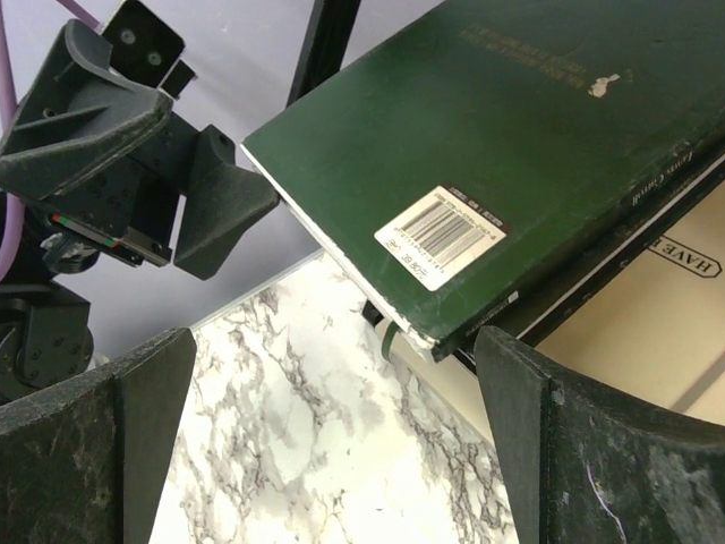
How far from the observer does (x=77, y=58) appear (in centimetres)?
21.5

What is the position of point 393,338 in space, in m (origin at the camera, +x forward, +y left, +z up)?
(0.459, -0.029, -0.062)

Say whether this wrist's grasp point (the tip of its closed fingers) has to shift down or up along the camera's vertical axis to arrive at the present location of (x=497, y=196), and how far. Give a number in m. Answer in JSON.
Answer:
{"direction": "up", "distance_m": 0.045}

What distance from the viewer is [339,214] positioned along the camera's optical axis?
0.619ft

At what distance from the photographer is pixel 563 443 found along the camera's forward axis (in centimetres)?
9.0

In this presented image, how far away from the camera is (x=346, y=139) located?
0.213 m

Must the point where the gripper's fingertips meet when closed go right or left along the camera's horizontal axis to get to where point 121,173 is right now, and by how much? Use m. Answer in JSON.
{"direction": "left", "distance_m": 0.112}

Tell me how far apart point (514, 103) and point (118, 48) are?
224 millimetres

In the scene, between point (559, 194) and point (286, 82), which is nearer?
point (559, 194)

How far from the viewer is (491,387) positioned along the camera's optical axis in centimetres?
13.3

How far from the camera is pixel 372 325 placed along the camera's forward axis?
1.602ft

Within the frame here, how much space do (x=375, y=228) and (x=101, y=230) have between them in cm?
13.6

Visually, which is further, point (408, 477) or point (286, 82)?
point (286, 82)

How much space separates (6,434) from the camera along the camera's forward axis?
6.8 centimetres

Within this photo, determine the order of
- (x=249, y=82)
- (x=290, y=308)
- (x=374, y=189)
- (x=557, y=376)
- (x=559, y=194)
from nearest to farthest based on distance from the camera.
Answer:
(x=557, y=376) < (x=559, y=194) < (x=374, y=189) < (x=249, y=82) < (x=290, y=308)

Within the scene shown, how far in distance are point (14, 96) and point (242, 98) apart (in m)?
0.252

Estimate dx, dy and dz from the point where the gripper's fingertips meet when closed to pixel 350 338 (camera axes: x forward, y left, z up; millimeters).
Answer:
(350, 3, -48)

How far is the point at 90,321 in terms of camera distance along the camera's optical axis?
0.559m

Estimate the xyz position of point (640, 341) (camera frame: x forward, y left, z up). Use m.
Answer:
(0.189, -0.106, -0.027)

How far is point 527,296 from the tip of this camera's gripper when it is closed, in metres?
0.065

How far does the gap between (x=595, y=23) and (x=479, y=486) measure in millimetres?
330

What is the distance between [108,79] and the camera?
201 mm

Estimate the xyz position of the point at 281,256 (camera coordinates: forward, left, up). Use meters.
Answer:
(0.605, 0.100, 0.019)

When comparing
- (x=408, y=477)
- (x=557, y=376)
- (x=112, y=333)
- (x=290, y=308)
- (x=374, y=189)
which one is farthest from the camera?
(x=112, y=333)

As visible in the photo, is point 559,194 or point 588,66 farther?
point 588,66

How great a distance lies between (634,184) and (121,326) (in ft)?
1.890

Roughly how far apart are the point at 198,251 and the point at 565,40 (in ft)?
0.624
